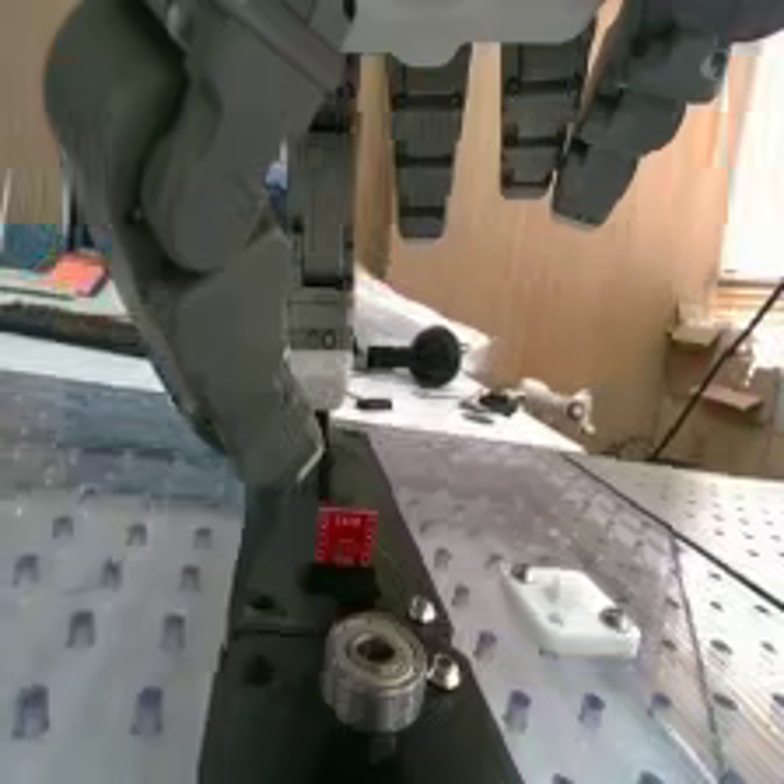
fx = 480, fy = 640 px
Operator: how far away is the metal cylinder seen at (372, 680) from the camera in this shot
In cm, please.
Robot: The metal cylinder seen at (372, 680) appears at a camera distance of 9.9 cm.
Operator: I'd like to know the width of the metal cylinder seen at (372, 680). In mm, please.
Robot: The metal cylinder seen at (372, 680) measures 22 mm across.
